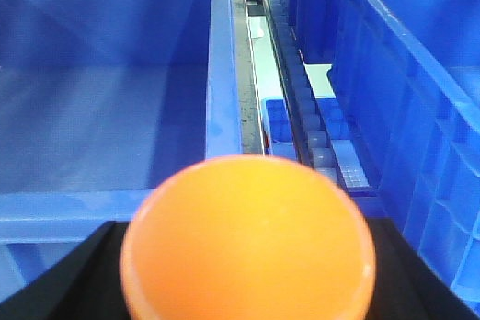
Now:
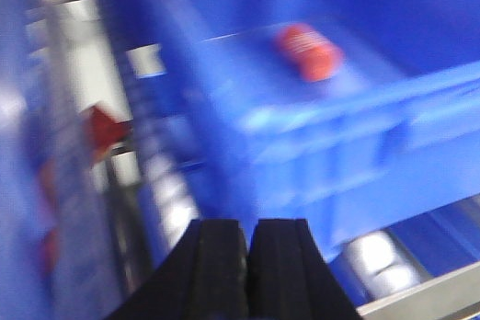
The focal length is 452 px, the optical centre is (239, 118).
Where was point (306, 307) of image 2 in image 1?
on the gripper
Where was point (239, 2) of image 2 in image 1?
[425, 37]
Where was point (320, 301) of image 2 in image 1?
on the gripper
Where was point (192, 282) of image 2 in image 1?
on the gripper
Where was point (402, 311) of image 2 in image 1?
out of view
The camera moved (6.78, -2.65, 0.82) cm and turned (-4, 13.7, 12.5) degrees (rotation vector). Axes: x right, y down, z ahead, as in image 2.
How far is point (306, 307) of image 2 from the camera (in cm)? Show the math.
In image 1: it moves with the camera, so can't triangulate
Estimated depth ~ 7.9 cm
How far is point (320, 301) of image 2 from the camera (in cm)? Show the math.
In image 1: it moves with the camera, so can't triangulate
Estimated depth ~ 8.1 cm
